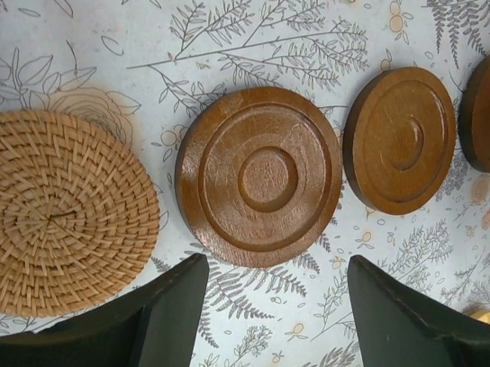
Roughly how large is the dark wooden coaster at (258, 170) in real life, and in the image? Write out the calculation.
Actual size ≈ 10.5 cm
Edges: (258, 88), (258, 266)
Size in the image = 266 − 88 = 178 px
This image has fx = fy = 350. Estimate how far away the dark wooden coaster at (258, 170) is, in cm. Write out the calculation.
Depth = focal length × actual size / size in the image = 350 × 10.5 / 178 = 20.6 cm
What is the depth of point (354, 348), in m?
0.30
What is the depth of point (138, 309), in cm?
8.6
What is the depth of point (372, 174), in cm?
25.2
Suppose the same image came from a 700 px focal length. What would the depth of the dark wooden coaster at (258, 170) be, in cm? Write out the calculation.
Depth = focal length × actual size / size in the image = 700 × 10.5 / 178 = 41.3 cm
